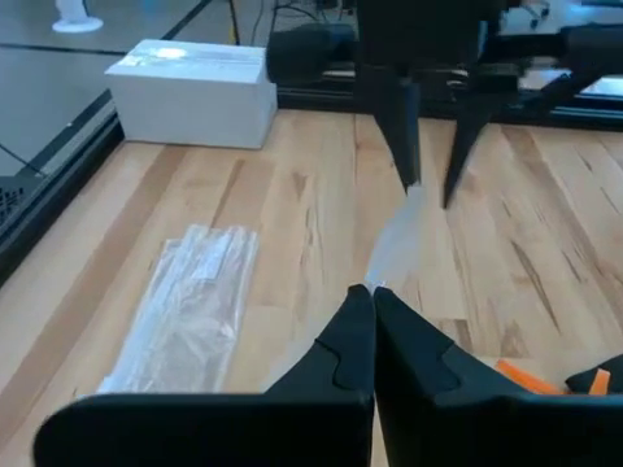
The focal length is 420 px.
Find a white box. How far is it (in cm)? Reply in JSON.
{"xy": [195, 92], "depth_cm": 43.5}
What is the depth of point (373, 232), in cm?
38.7
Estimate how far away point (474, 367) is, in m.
0.07
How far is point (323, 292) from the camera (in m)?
0.33
